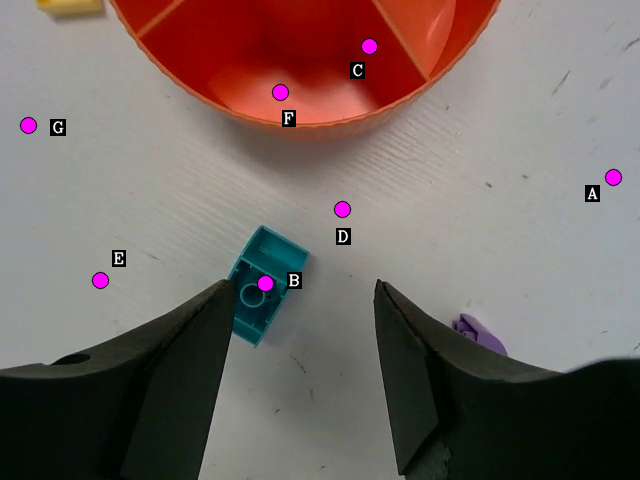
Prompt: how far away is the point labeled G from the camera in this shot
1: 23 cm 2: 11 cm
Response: 1

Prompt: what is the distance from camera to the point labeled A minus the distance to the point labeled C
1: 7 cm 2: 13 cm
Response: 1

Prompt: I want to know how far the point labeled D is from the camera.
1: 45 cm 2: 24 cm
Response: 2

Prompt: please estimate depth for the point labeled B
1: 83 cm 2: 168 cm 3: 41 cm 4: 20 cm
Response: 4

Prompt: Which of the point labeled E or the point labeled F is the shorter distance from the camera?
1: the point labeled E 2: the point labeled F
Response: 2

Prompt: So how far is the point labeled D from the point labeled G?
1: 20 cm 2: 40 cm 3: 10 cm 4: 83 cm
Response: 1

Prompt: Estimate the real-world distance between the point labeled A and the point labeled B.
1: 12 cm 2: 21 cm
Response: 2

